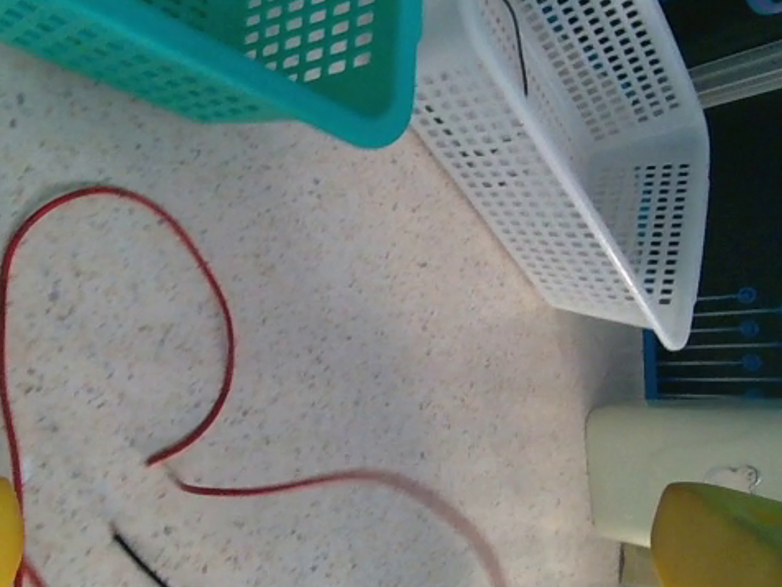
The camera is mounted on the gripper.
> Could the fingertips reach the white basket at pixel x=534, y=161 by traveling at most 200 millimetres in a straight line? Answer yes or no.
No
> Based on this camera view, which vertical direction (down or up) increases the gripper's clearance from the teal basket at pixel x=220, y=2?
down
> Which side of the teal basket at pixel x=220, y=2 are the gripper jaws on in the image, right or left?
right
